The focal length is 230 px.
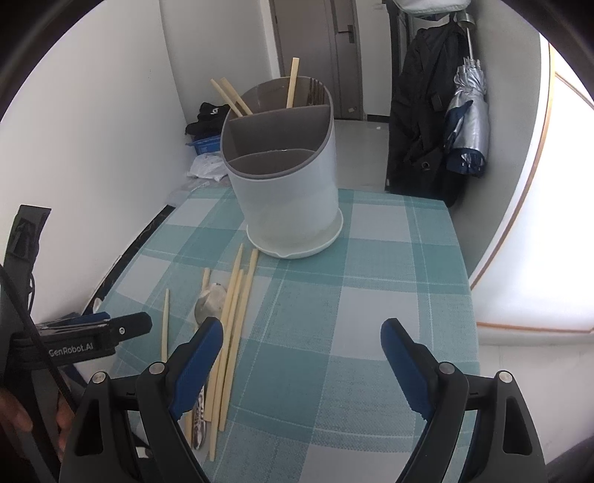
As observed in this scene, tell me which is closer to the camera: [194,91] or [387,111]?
[194,91]

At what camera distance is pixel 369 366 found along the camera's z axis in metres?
0.161

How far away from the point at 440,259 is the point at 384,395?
0.159 meters

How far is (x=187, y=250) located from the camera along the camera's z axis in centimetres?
28.0

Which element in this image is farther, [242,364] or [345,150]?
[345,150]

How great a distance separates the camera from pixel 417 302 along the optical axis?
193 millimetres

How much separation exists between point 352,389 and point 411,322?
0.078 m

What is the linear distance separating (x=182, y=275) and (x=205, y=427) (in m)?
0.176

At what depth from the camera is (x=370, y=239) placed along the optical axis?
0.258 metres

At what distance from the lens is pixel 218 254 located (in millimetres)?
270

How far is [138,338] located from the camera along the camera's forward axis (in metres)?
0.191

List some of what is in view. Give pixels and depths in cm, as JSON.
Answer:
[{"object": "folded silver umbrella", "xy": [468, 123], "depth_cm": 24.5}, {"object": "black coat", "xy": [423, 112], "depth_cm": 31.2}, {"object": "table", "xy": [371, 297], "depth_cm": 20.5}]

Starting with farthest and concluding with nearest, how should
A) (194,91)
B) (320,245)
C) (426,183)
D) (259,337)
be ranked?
(194,91)
(426,183)
(320,245)
(259,337)

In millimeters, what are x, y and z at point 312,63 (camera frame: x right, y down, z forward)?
(90, -1973, 1699)

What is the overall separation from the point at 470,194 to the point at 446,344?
0.351m

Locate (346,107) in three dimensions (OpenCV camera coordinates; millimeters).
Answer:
(451, -1581, 1998)

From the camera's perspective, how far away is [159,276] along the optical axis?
0.252 meters

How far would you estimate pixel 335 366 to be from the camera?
16.5cm
